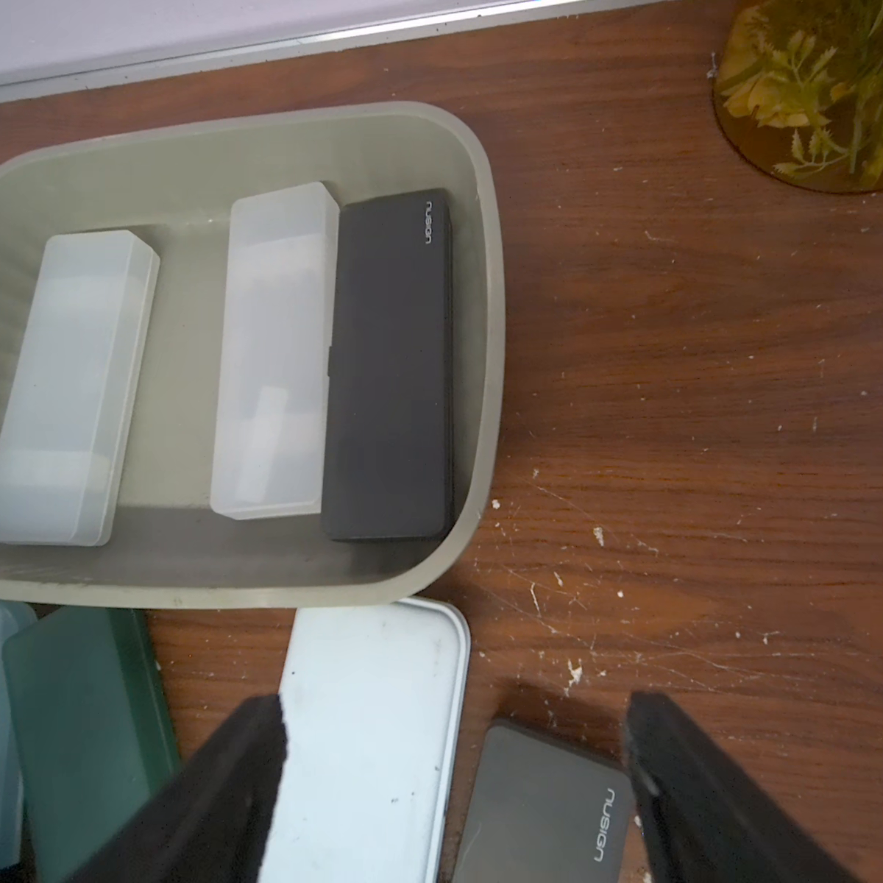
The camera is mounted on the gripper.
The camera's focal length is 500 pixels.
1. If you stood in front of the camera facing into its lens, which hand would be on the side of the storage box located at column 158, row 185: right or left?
right
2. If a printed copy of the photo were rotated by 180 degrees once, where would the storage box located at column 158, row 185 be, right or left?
right
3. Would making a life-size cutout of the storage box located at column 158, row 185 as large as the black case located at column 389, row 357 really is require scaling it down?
yes
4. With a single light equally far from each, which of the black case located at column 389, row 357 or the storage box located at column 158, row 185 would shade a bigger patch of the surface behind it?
the storage box
